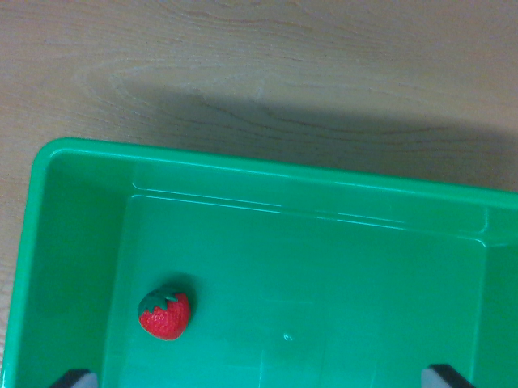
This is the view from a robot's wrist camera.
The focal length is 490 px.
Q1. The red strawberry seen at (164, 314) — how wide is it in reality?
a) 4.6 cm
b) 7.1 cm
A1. a) 4.6 cm

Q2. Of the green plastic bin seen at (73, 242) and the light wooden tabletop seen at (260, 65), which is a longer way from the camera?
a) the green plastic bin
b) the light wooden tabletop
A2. b) the light wooden tabletop

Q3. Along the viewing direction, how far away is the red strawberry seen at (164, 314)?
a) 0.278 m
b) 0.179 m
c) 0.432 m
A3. c) 0.432 m

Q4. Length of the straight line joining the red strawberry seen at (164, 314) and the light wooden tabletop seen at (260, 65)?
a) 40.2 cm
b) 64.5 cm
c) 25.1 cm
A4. c) 25.1 cm

